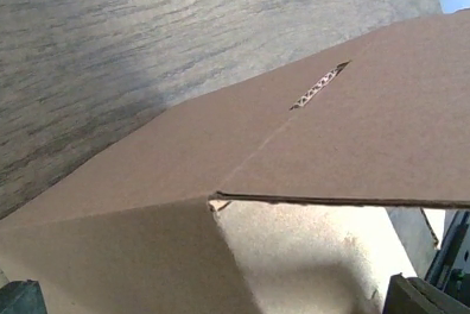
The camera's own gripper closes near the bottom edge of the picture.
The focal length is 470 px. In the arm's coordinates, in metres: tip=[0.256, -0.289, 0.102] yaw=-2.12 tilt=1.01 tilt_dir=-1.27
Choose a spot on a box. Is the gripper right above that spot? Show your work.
Box: pixel (214, 261)
Spot straight below the gripper: (215, 307)
Offset right in the image ≈ -0.014 m
Offset up in the image ≈ 0.009 m
Image right, in the arm's axes = (cos(yaw), sin(yaw)) = (cos(-2.12), sin(-2.12)) = (-0.522, -0.853)
Image up, in the arm's axes = (-sin(yaw), cos(yaw)) = (0.853, -0.522)
Move = offset right × image right + offset up × image up = -0.014 × (-0.522, -0.853) + 0.009 × (0.853, -0.522) = (0.015, 0.007) m
Target = tip + move = (0.256, -0.289) + (0.015, 0.007) = (0.271, -0.282) m
Length of the move = √(0.015² + 0.007²) = 0.017 m
Lined up (within 0.02 m)? 0.017 < 0.02, so yes
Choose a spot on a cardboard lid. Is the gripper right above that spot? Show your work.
Cardboard lid: pixel (462, 110)
Spot straight below the gripper: (215, 307)
Offset right in the image ≈ 0.007 m
Offset up in the image ≈ 0.032 m
Image right, in the arm's axes = (cos(yaw), sin(yaw)) = (cos(-2.12), sin(-2.12)) = (-0.522, -0.853)
Image up, in the arm's axes = (-sin(yaw), cos(yaw)) = (0.853, -0.522)
Move = offset right × image right + offset up × image up = 0.007 × (-0.522, -0.853) + 0.032 × (0.853, -0.522) = (0.024, -0.023) m
Target = tip + move = (0.256, -0.289) + (0.024, -0.023) = (0.280, -0.312) m
Length of the move = √(0.024² + (-0.023)²) = 0.033 m
Lined up (within 0.02 m)? 0.033 ≥ 0.02, so no
